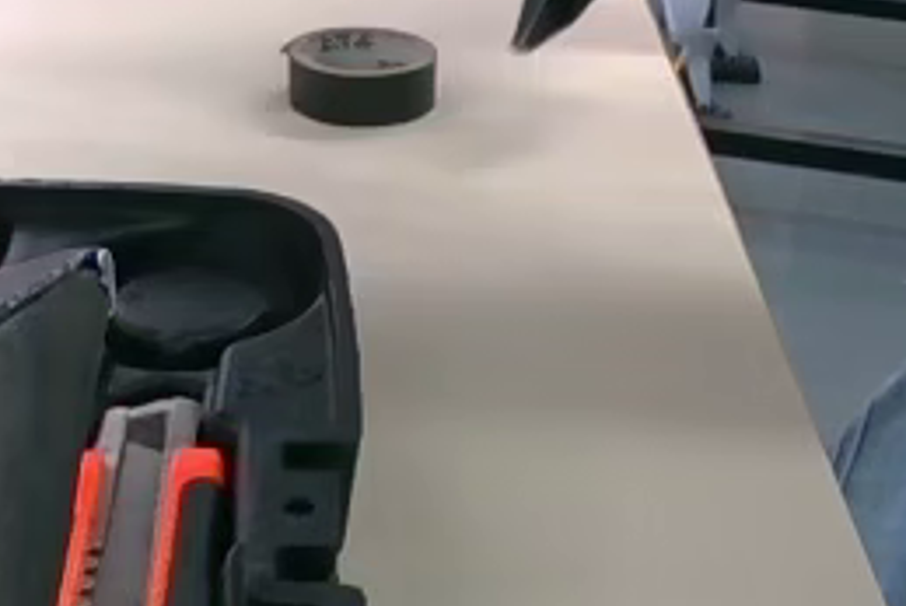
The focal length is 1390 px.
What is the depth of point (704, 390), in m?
0.309
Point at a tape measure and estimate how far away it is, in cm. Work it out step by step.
Location: (358, 82)
Edge pixels: (292, 78), (435, 78)
Span in the image = 435 - 292 = 143 px
Real span: about 4.5 cm
Distance from the camera = focal length * real span / span in the image = 1390 * 4.5 / 143 = 43.7 cm
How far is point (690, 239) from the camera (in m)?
0.374
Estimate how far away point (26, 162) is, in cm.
39.0
